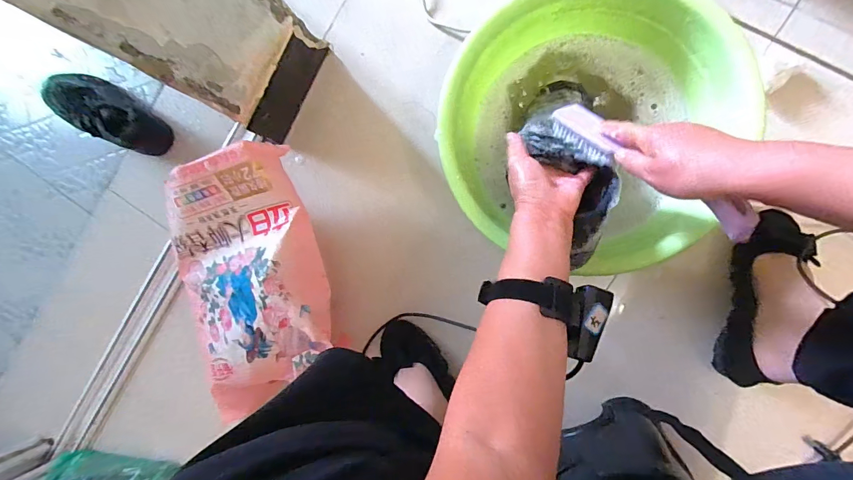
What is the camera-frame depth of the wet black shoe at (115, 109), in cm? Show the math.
Edge pixels: (44, 81), (173, 145)
Actual size across the line of sight ≈ 25.1 cm
Size in pixels = sqrt((173 - 44)^2 + (145 - 81)^2) = 144 px
Focal length ≈ 390 px
Depth = focal length * actual size / size in pixels = 390 * 25.1 / 144 = 68.0 cm
